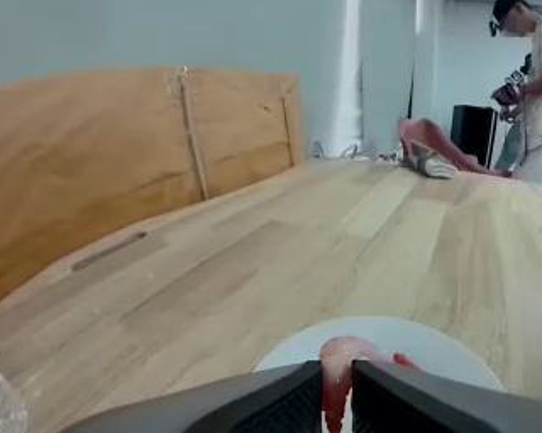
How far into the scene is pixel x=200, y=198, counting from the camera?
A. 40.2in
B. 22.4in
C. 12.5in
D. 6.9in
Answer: B.
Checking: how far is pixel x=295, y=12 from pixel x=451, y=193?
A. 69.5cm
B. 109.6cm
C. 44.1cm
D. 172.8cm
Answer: B.
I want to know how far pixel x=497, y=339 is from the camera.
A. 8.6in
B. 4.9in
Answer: B.
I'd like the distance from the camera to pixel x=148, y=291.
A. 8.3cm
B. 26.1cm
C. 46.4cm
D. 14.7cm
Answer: B.
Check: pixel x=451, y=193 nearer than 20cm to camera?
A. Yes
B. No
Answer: B.
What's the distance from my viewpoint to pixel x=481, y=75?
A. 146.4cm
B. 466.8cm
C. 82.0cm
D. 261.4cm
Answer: D.
